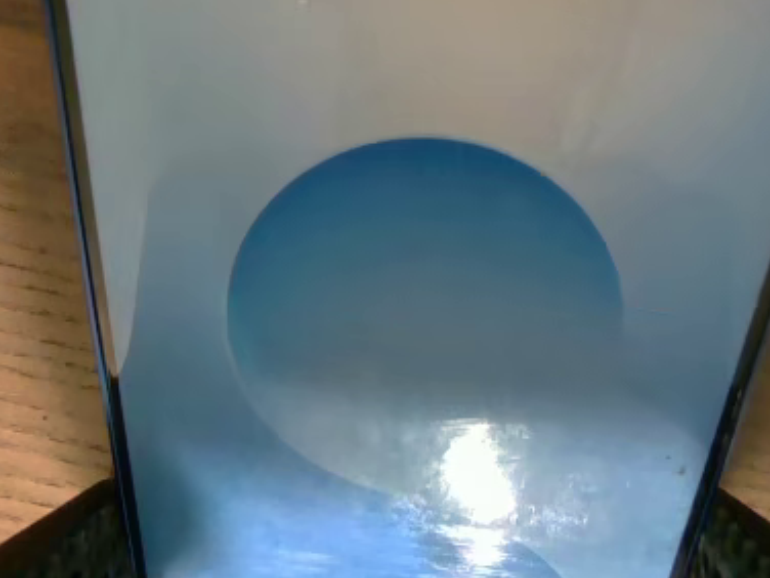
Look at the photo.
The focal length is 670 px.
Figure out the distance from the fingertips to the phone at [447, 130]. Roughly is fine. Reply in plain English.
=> Right now, the phone is 6 cm from the gripper tips.
